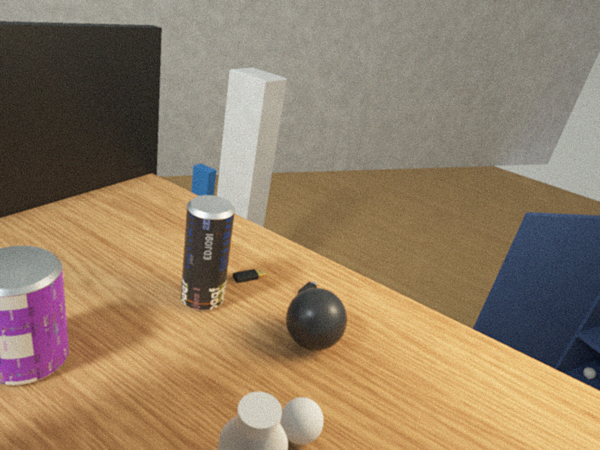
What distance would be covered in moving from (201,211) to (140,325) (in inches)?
5.85

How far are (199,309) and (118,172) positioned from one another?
370 mm

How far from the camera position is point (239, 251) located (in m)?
0.690

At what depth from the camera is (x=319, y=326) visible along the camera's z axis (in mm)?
496

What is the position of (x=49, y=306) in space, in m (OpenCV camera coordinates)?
(-0.219, 0.071, 0.407)

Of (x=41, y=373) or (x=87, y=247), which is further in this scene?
(x=87, y=247)

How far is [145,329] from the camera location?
51.7 centimetres

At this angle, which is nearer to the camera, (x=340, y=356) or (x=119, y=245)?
(x=340, y=356)

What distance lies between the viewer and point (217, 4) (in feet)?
8.714

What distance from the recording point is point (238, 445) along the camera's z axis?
314 mm

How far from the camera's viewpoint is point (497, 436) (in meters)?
0.474

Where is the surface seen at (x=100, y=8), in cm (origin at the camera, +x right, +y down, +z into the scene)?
(-103.6, -112.2, 240.7)

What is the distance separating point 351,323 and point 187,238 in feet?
0.760

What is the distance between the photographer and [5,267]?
0.400m

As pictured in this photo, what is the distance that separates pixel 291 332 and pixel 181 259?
0.714ft

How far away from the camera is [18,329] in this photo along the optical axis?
1.295 ft

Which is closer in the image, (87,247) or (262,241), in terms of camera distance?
(87,247)
